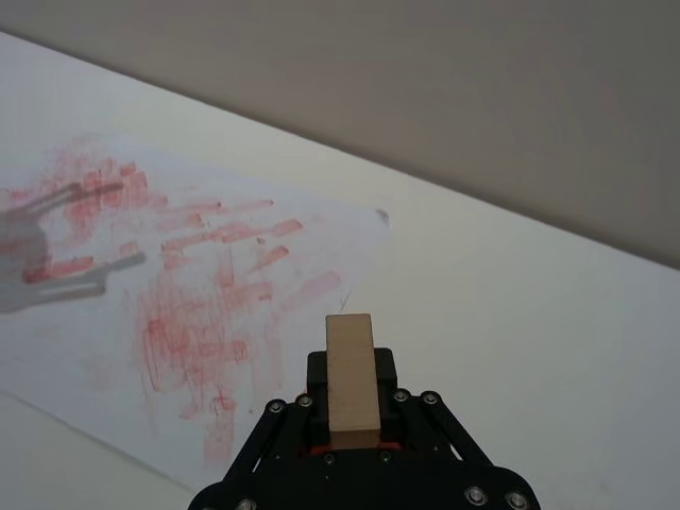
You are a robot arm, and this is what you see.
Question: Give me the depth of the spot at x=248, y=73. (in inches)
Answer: 14.6

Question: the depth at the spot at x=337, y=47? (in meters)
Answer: 0.309

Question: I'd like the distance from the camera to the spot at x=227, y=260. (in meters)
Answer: 0.279

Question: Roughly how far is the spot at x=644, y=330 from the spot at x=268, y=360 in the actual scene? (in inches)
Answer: 8.9

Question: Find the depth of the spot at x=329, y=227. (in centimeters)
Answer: 30.3

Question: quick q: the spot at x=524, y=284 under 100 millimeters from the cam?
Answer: no

